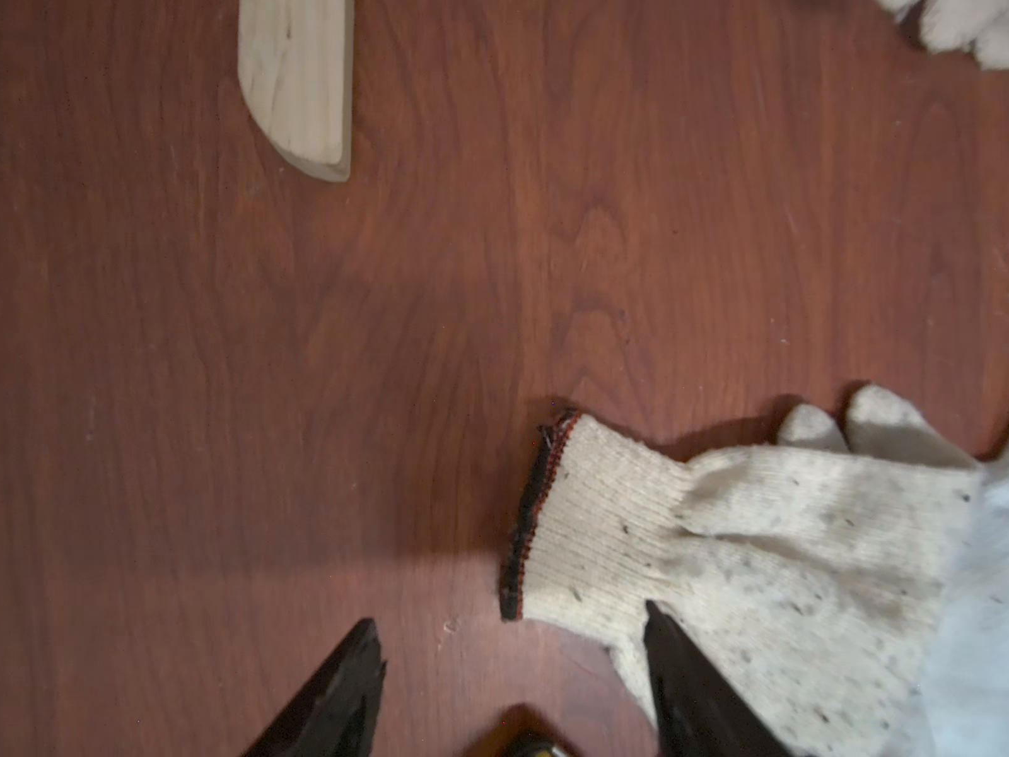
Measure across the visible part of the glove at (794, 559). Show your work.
True size: about 14.2 cm
Opposite edges: (524, 495), (941, 594)
Size in pixels = sqrt((941 - 524)^2 + (594 - 495)^2) = 429 px
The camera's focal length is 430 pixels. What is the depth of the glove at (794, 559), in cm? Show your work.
Distance from the camera = focal length * true size / size in pixels = 430 * 14.2 / 429 = 14.2 cm
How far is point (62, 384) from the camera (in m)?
0.14
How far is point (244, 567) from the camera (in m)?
0.14
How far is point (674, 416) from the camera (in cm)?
15.6
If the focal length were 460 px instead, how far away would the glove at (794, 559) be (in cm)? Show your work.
Distance from the camera = focal length * true size / size in pixels = 460 * 14.2 / 429 = 15.2 cm
